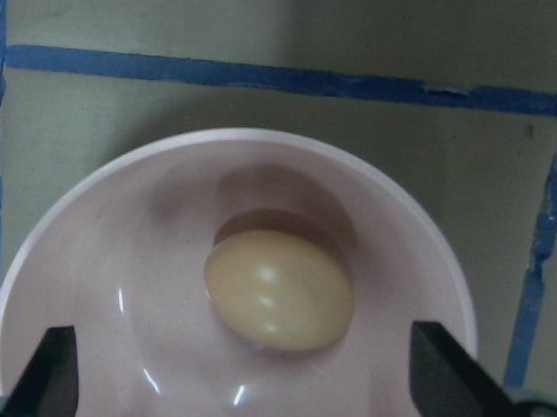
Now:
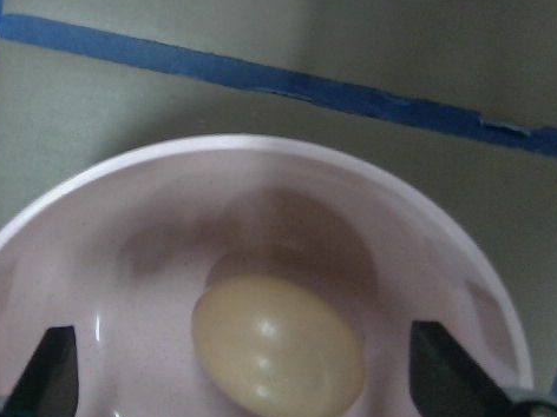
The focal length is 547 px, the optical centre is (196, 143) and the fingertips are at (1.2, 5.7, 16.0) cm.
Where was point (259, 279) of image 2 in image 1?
[257, 235]
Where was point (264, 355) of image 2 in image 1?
[269, 297]
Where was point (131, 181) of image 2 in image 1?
[132, 176]
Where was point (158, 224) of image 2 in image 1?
[162, 207]
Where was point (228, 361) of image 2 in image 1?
[238, 306]
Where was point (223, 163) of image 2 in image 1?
[208, 152]
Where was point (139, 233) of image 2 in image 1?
[147, 217]
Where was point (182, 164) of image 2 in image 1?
[172, 158]
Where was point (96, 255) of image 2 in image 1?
[113, 240]
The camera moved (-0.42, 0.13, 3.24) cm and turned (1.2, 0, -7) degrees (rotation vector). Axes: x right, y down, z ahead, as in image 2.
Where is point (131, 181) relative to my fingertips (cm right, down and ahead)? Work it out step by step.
In image 1: (132, 176)
Lens distortion: small
With the camera's turn undone = (132, 176) rotated by (-1.2, 0, 7) degrees = (128, 179)
Shift in x = 128 - 131 = -3 px, too small to triangulate
Depth ≈ 16.7 cm
Right of the camera = (x - centre x) × depth / focal length = (131 - 196) × 16.7 / 547 = -2.0 cm
Down from the camera = (y - centre y) × depth / focal length = (181 - 143) × 16.7 / 547 = 1.2 cm
From the fingertips = (right, down, depth) - fingertips = (-2.0, 1.2, 16.7) - (1.2, 5.7, 16.0) = (-3.2, -4.5, 0.7) cm
Between the fingers? no
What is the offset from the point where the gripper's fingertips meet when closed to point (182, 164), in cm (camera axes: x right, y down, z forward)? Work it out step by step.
In image 1: (172, 158)
Lens distortion: small, but the shift is too small to rely on once the turn is undone
Depth ≈ 16.8 cm
Right of the camera = (x - centre x) × depth / focal length = (182 - 196) × 16.8 / 547 = -0.4 cm
Down from the camera = (y - centre y) × depth / focal length = (164 - 143) × 16.8 / 547 = 0.6 cm
From the fingertips = (right, down, depth) - fingertips = (-0.4, 0.6, 16.8) - (1.2, 5.7, 16.0) = (-1.6, -5.1, 0.8) cm
Between the fingers? no
